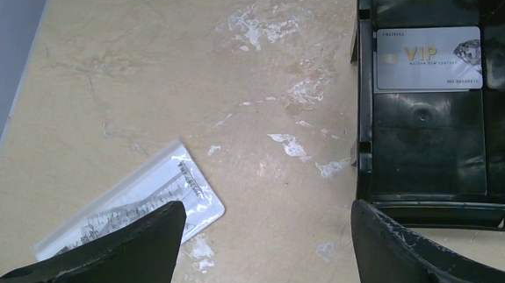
Q: Is the silver VIP card at <418, 60> at a distance of less than 40 centimetres from the tips of the gripper fingers?
Options: Yes | No
A: Yes
